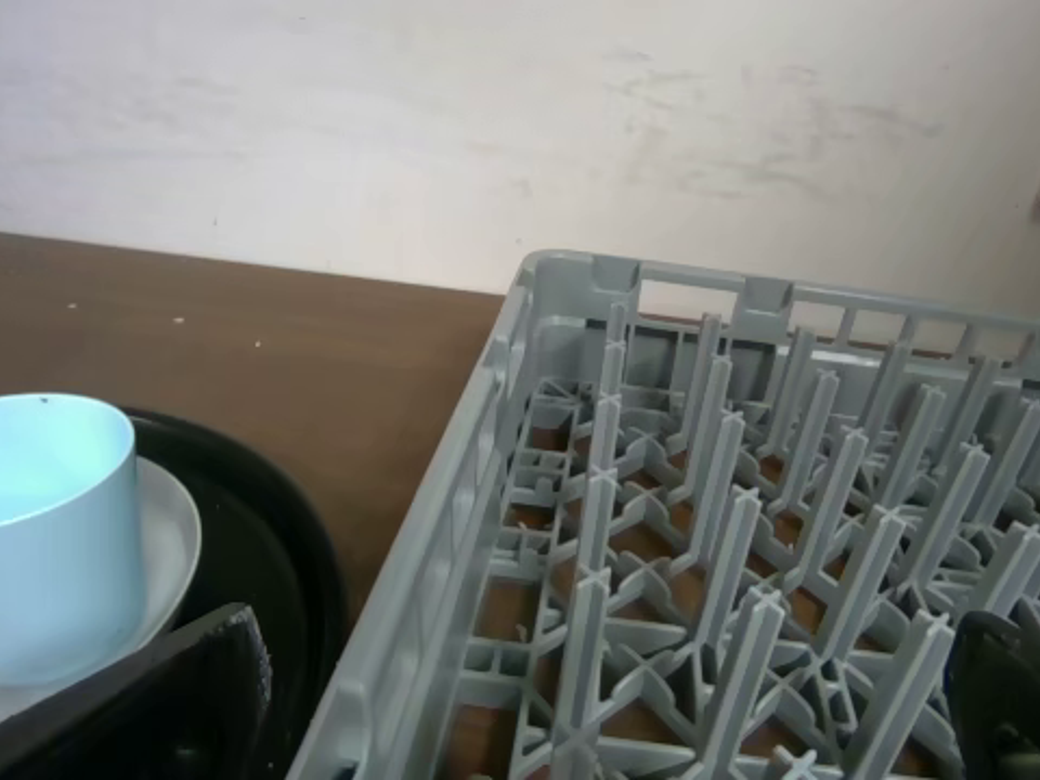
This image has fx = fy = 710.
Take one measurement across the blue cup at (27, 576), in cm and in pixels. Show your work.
True size ≈ 10.0 cm
Edge pixels: (27, 395), (27, 683)
Size in the image = 683 - 395 = 288 px
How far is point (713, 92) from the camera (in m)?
0.536
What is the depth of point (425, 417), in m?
0.447
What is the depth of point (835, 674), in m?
0.283
